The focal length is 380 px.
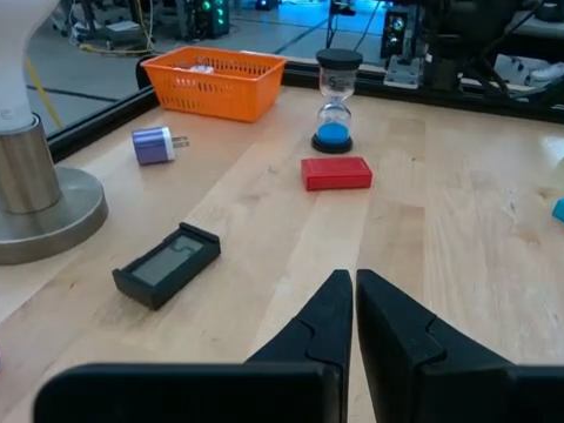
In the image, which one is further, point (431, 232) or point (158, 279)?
point (431, 232)

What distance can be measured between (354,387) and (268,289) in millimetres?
83

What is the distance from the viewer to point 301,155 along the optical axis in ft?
1.327

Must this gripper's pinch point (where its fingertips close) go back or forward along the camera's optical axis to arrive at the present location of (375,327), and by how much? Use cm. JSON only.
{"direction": "back", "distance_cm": 2.6}

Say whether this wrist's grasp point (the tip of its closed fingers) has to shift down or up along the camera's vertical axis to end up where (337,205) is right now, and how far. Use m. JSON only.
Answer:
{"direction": "up", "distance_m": 0.026}

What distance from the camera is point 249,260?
0.891ft

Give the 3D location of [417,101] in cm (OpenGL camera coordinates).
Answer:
(20.0, 16.2, -54.5)

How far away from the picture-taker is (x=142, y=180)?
36.0cm

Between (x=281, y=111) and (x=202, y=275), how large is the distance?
1.005ft

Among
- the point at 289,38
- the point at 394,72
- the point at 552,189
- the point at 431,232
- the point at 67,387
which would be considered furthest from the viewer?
the point at 289,38

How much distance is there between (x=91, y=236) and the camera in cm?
29.2

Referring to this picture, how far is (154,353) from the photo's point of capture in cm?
21.1

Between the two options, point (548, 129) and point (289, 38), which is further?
point (289, 38)

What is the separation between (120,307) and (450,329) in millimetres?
217

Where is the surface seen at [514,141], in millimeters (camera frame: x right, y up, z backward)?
(286, 86, -445)

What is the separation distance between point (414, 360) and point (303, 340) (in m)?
0.019

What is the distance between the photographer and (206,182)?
0.357 meters

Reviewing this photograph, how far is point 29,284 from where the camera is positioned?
25.3 cm

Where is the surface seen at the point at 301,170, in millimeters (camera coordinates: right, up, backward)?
(20, 39, -370)

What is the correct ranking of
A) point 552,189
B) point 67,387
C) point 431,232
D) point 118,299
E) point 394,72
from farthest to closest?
point 394,72, point 552,189, point 431,232, point 118,299, point 67,387

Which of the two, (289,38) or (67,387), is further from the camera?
(289,38)

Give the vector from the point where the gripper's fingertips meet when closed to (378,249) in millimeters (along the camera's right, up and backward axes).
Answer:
(53, -8, -173)

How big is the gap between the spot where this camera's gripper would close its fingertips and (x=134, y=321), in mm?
166

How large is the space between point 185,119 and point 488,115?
41.1 cm

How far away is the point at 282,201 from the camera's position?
1.091 ft

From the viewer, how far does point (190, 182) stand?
1.170 ft
